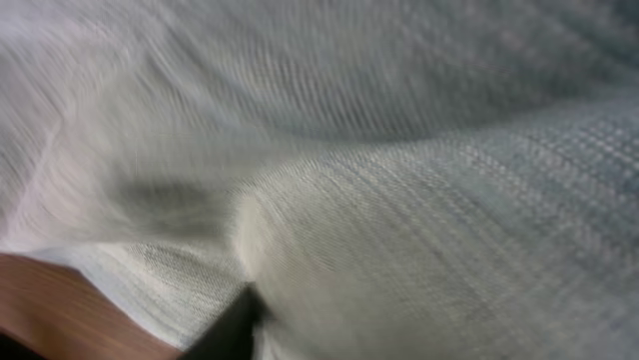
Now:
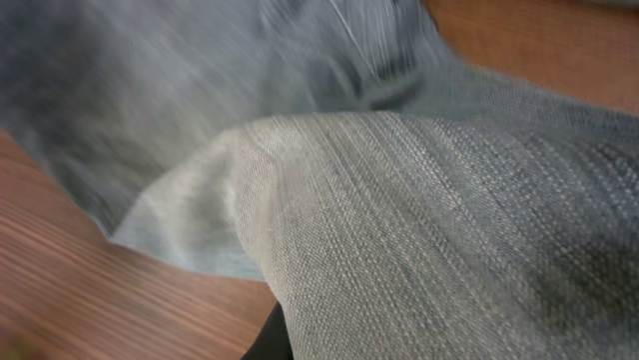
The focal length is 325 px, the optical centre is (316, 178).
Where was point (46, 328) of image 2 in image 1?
[33, 299]
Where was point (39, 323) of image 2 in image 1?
[26, 294]
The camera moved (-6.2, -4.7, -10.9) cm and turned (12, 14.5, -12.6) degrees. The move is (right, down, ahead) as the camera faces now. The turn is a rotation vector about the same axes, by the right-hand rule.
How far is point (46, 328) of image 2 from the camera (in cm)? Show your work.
In image 1: (33, 299)
Lens distortion: small
With the camera's turn undone = (33, 299) rotated by (-12, -14.5, 12.6) degrees = (-251, 336)
Parallax in x = -251 − 46 = -297 px
Pixels from centre = -251 − 316 = -567 px
Depth = (focal length × move right − pixels from centre × move ahead) ÷ parallax = (325 × (-6.2) − (-567) × (-10.9)) ÷ (-297) = (-2015 − 6180.3) ÷ (-297) = -8195.3 ÷ (-297) = 27.6 cm
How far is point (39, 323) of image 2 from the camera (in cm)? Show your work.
In image 1: (26, 294)
Lens distortion: small
With the camera's turn undone = (26, 294) rotated by (-12, -14.5, 12.6) degrees = (-261, 326)
Parallax in x = -261 − 39 = -300 px
Pixels from centre = -261 − 316 = -577 px
Depth = (focal length × move right − pixels from centre × move ahead) ÷ parallax = (325 × (-6.2) − (-577) × (-10.9)) ÷ (-300) = (-2015 − 6289.3) ÷ (-300) = -8304.3 ÷ (-300) = 27.7 cm
